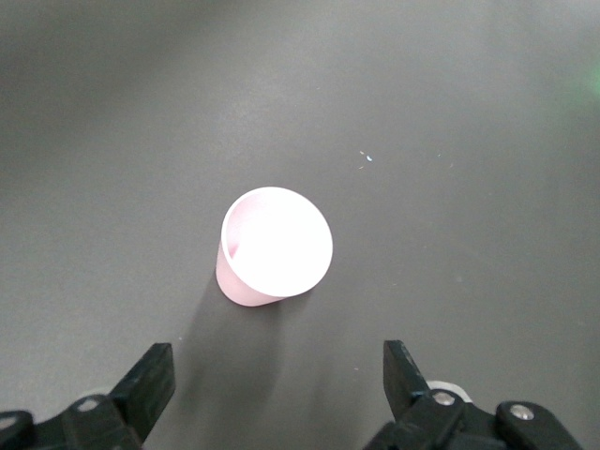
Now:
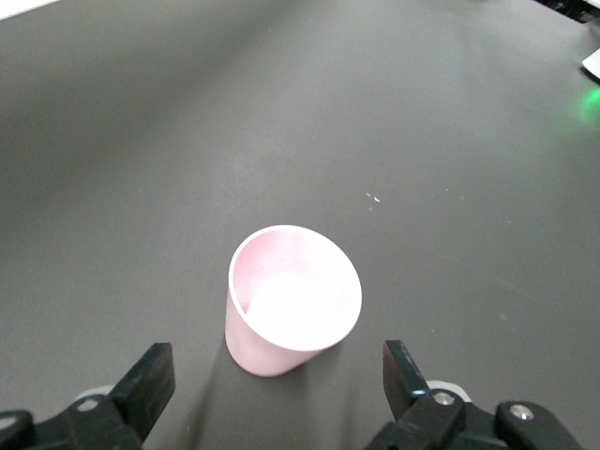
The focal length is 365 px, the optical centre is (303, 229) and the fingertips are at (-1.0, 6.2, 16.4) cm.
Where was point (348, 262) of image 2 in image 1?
[325, 226]
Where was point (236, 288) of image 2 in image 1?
[228, 235]
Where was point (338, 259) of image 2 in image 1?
[318, 223]
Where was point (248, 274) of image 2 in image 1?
[240, 223]
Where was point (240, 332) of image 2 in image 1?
[228, 273]
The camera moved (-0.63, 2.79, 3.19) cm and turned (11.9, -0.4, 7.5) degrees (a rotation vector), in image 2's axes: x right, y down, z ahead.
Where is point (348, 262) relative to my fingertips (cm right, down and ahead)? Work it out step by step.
Match in image 1: (325, 226)
Lens distortion: small
With the camera's turn undone = (325, 226) rotated by (-11.9, 0.4, -7.5) degrees = (332, 299)
Shift in y = 299 - 262 = 37 px
Pixels from centre = 299 - 229 = 70 px
Depth = (focal length * move down - pixels from centre * move ahead) / shift = (365 * 2.79 - 70 * 3.19) / 37 = (1018.35 - 223.3) / 37 = 795.05 / 37 = 21.5 cm
Right of the camera = (x - centre x) * depth / focal length = (348 - 303) * 21.5 / 365 = 2.7 cm
Down from the camera = (y - centre y) * depth / focal length = (262 - 229) * 21.5 / 365 = 1.9 cm
From the fingertips = (right, down, depth) - fingertips = (2.7, 1.9, 21.5) - (-1.0, 6.2, 16.4) = (3.7, -4.3, 5.1) cm
Would closing now pinch that exact spot? no
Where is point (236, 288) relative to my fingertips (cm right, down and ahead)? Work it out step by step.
Match in image 1: (228, 235)
Lens distortion: small
With the camera's turn undone = (228, 235) rotated by (-11.9, 0.4, -7.5) degrees = (235, 322)
Shift in y = 322 - 288 = 34 px
Pixels from centre = 322 - 229 = 93 px
Depth = (focal length * move down - pixels from centre * move ahead) / shift = (365 * 2.79 - 93 * 3.19) / 34 = (1018.35 - 296.67) / 34 = 721.68 / 34 = 21.2 cm
Right of the camera = (x - centre x) * depth / focal length = (236 - 303) * 21.2 / 365 = -3.9 cm
Down from the camera = (y - centre y) * depth / focal length = (288 - 229) * 21.2 / 365 = 3.4 cm
From the fingertips = (right, down, depth) - fingertips = (-3.9, 3.4, 21.2) - (-1.0, 6.2, 16.4) = (-2.9, -2.8, 4.8) cm
Would closing now pinch that exact spot? no
